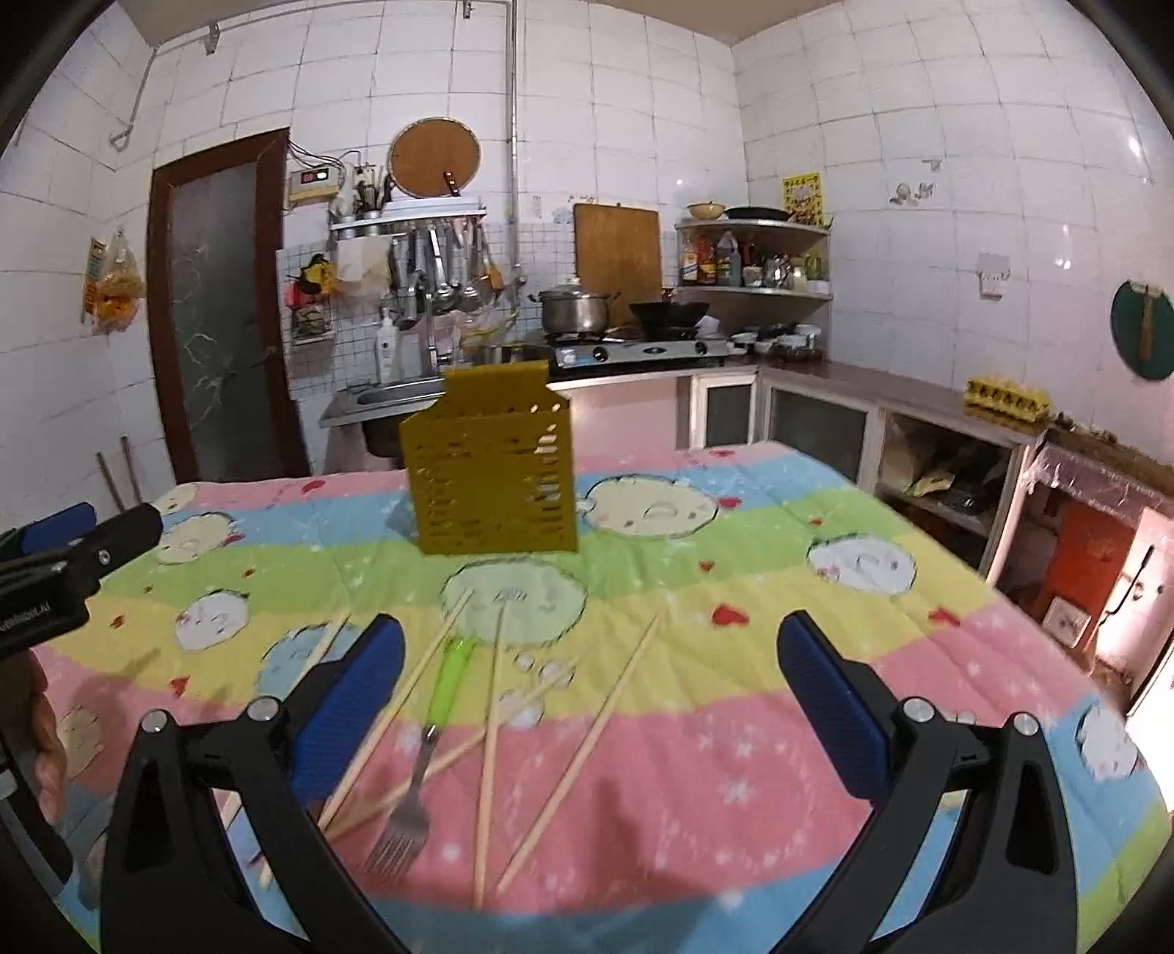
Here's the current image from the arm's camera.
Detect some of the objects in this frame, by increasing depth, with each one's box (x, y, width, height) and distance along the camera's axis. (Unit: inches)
1. wooden chopstick: [496, 613, 164, 280]; 5.8 in
2. fork with green handle: [366, 636, 113, 245]; 6.0 in
3. wooden chopstick: [327, 657, 254, 184]; 7.7 in
4. wooden chopstick: [260, 588, 213, 302]; 8.2 in
5. yellow plastic basket: [401, 362, 176, 193]; 15.1 in
6. metal ladle: [393, 229, 32, 102]; 49.2 in
7. round wooden cutting board: [387, 117, 94, 81]; 52.1 in
8. gas stove: [550, 338, 196, 33]; 55.7 in
9. silver cooking pot: [528, 277, 89, 58]; 56.8 in
10. metal ladle: [427, 224, 32, 90]; 58.6 in
11. metal ladle: [470, 220, 29, 87]; 61.4 in
12. metal ladle: [456, 232, 36, 82]; 61.5 in
13. rectangular wooden cutting board: [574, 203, 88, 126]; 71.1 in

